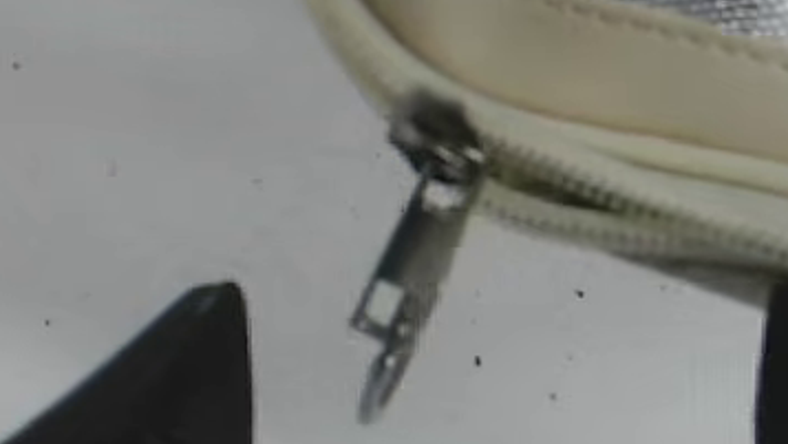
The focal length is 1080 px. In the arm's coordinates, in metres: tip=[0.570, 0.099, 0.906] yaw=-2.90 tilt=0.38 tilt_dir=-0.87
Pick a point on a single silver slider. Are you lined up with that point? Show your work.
Single silver slider: at (435, 129)
Spot straight below the gripper: (588, 190)
Gap right in the image ≈ -0.006 m
Gap up in the image ≈ 0.025 m
Image right, in the arm's axes = (cos(yaw), sin(yaw)) = (cos(-2.90), sin(-2.90)) = (-0.971, -0.239)
Image up, in the arm's axes = (-sin(yaw), cos(yaw)) = (0.239, -0.971)
Move = gap right · image right + gap up · image up = -0.006 · (-0.971, -0.239) + 0.025 · (0.239, -0.971) = (0.012, -0.023) m
Goal = tip + move = (0.570, 0.099) + (0.012, -0.023) = (0.582, 0.076) m
Distance to move = √(0.012² + (-0.023)²) = 0.026 m
Lined up (within 0.02 m)? 0.026 ≥ 0.02, so no
